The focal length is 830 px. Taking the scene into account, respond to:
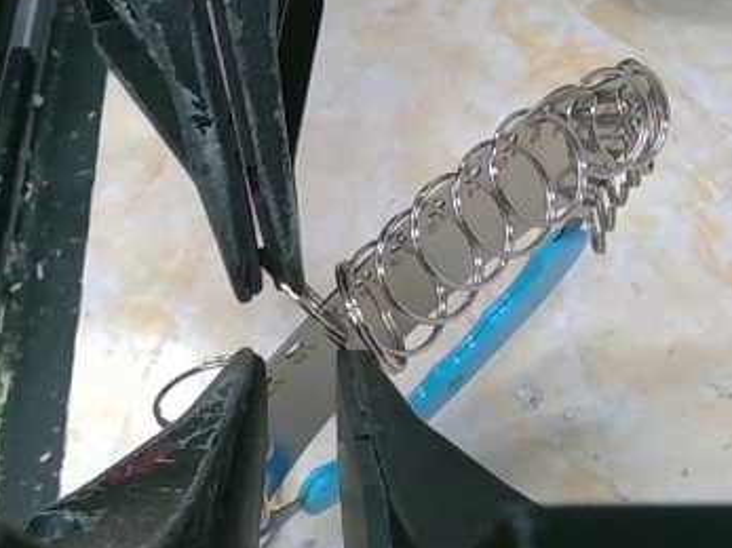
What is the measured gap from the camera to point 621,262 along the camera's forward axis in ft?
1.044

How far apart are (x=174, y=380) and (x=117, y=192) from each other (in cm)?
9.4

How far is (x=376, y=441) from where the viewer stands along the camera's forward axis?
0.330ft

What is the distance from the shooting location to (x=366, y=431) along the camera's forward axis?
106mm

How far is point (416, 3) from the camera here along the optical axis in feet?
1.310

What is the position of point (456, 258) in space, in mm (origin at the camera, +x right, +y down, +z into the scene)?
(17, -3, 157)

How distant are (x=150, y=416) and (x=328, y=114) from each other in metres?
0.153

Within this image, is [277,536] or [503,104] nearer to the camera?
[277,536]

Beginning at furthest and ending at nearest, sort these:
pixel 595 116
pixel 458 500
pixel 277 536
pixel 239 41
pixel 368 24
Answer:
pixel 368 24 > pixel 277 536 > pixel 595 116 > pixel 239 41 > pixel 458 500

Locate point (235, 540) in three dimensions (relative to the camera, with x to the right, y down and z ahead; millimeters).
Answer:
(-17, 34, 104)

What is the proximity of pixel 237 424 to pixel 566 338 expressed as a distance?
0.697ft

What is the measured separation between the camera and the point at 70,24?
42.6 cm

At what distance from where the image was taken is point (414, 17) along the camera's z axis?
0.394 metres

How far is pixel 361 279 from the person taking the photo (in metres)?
0.156

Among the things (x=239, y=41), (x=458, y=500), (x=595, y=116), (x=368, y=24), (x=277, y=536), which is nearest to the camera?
(x=458, y=500)

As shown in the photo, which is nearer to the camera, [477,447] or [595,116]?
[595,116]

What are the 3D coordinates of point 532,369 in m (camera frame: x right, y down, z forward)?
(0.059, 0.034, 0.296)

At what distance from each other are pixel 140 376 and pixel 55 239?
0.090 metres

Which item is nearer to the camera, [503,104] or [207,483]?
[207,483]

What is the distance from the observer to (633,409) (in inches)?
11.30

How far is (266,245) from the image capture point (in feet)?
0.458

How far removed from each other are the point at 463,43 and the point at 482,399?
177 millimetres
